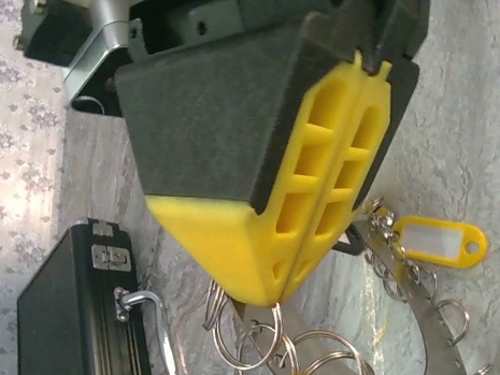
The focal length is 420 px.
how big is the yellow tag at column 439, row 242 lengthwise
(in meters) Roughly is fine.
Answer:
Maybe 0.04 m.
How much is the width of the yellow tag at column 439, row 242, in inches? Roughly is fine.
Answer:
1 in
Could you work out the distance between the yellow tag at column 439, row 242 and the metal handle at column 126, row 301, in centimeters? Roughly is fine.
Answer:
roughly 28 cm
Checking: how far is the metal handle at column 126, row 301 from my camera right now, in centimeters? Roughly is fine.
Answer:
It's about 40 cm away.
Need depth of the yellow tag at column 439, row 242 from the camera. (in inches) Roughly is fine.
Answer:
8 in or so.
